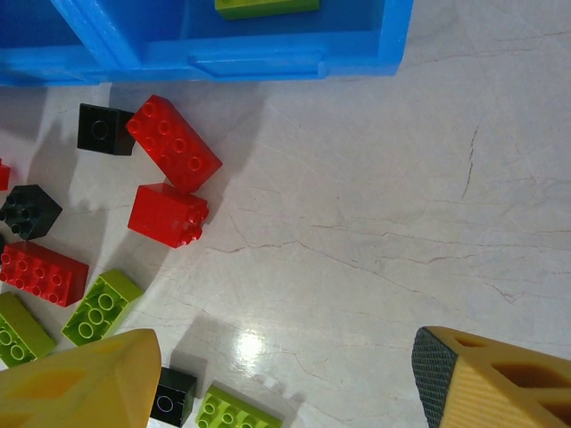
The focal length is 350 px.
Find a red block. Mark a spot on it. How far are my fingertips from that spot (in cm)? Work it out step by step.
Where the fingertips would meet: pixel (286, 347), depth ≈ 9.3 cm
Red block: pixel (183, 156), depth ≈ 23.6 cm
Forward = object depth - fingertip depth = 23.6 - 9.3 = 14.3 cm
Right of the fingertips ≈ -6.8 cm
Down from the fingertips ≈ -7.5 cm
Straight-line distance = sqrt(forward^2 + right^2 + down^2) = sqrt(14.3^2 + (-6.8)^2 + (-7.5)^2) = 17.5 cm
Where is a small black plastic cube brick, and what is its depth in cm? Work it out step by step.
Location: (102, 133)
Edge pixels: (78, 126), (129, 134)
Apparent size = sqrt((129 - 78)^2 + (134 - 126)^2) = 52 px
Actual size ≈ 3.5 cm
Distance = focal length * actual size / apparent size = 350 * 3.5 / 52 = 23.6 cm
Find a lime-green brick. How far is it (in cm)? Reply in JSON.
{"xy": [102, 311], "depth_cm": 26.7}
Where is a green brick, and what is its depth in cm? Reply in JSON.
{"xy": [24, 342], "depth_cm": 28.3}
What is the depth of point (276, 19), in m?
0.230
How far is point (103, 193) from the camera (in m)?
0.276
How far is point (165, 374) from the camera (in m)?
0.274
